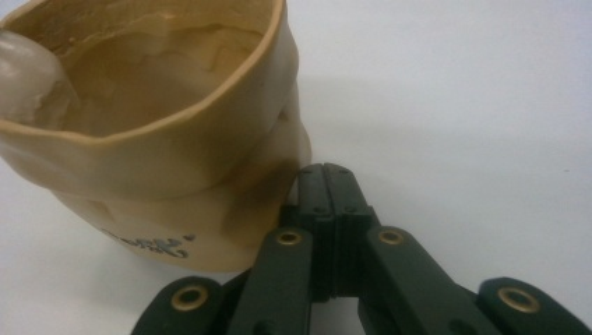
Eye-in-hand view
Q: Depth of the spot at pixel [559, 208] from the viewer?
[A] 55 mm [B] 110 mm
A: B
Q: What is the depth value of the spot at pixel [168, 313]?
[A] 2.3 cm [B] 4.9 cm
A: B
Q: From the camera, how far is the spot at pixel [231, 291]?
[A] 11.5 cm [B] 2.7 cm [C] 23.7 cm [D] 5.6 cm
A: D
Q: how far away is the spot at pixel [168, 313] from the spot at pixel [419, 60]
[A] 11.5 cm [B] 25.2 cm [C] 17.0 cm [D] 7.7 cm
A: C
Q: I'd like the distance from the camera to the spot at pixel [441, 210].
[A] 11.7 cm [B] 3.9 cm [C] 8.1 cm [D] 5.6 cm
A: A
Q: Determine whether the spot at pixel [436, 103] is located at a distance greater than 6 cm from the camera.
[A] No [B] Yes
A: B
